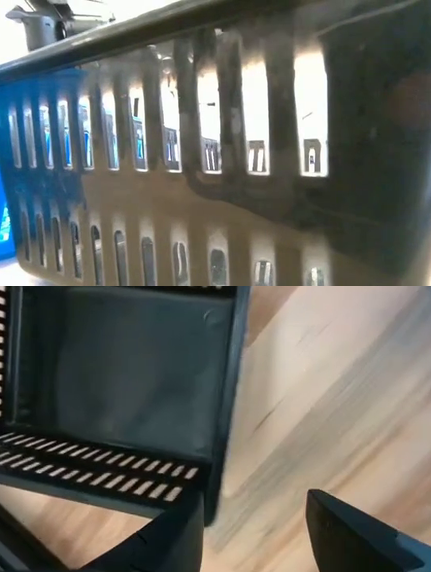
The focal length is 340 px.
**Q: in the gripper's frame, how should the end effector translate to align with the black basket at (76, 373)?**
That's 3.7 inches left and 1.2 inches up.

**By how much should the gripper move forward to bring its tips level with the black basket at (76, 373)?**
Still 3.7 inches.

